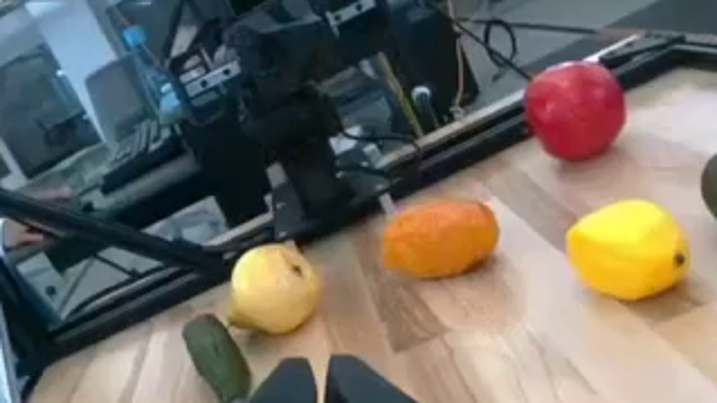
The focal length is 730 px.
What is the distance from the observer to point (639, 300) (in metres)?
0.429

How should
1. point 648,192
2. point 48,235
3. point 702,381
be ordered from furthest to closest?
1. point 48,235
2. point 648,192
3. point 702,381

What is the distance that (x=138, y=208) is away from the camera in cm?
113.0

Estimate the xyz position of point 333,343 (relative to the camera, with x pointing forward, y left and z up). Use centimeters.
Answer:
(53.1, 1.9, -10.4)

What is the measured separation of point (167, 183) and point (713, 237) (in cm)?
85.4

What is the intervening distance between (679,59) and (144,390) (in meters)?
0.593

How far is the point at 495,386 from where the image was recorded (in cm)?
40.9

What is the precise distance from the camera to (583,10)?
5151 millimetres

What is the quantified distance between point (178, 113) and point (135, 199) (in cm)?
15.3

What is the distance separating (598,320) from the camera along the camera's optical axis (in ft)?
1.399

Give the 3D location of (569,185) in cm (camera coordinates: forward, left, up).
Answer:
(60.8, -16.4, 1.1)

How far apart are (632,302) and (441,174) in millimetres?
359

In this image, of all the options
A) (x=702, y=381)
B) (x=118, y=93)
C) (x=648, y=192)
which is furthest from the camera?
(x=118, y=93)

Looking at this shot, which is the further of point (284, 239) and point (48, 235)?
point (48, 235)

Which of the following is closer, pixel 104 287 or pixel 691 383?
pixel 691 383

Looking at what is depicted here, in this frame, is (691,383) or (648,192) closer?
(691,383)

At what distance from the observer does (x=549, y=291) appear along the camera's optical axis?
1.563 ft

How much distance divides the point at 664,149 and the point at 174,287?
1.611 ft

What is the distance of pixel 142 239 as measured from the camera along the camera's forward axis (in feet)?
2.489

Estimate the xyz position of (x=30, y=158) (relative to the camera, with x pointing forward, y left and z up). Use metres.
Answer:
(4.481, 2.126, 0.286)

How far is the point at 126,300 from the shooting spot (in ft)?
2.693

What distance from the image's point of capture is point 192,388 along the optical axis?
1.835ft

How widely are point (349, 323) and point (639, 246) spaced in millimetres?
217
